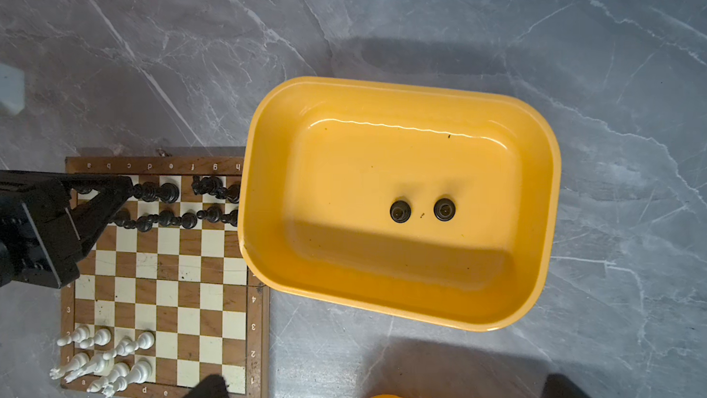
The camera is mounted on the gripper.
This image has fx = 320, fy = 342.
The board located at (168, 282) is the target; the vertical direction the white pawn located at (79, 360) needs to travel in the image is up.
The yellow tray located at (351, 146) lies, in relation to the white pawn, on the right side of it in the image.
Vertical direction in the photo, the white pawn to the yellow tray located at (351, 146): up.
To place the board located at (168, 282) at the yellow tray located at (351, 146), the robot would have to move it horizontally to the right in the image.
